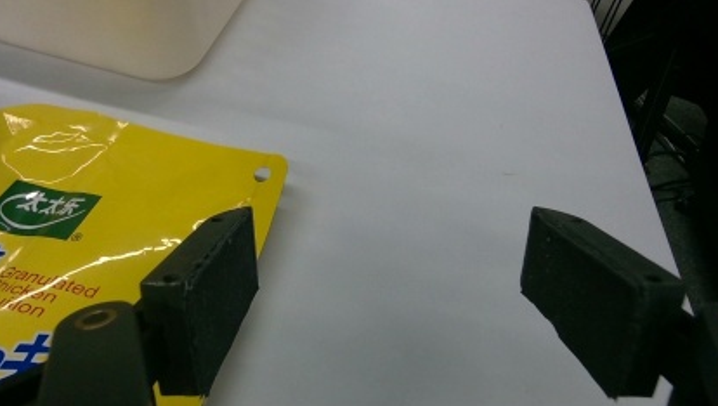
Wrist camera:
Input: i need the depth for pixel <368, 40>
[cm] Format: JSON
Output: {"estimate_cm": 22.2}
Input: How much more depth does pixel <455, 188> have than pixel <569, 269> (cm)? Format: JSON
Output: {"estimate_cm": 9.6}
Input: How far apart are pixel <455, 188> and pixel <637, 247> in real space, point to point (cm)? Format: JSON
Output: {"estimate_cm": 8.9}
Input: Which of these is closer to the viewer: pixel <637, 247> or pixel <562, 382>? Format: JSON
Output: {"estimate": "pixel <562, 382>"}
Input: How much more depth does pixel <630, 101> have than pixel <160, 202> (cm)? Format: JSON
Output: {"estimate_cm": 94.0}
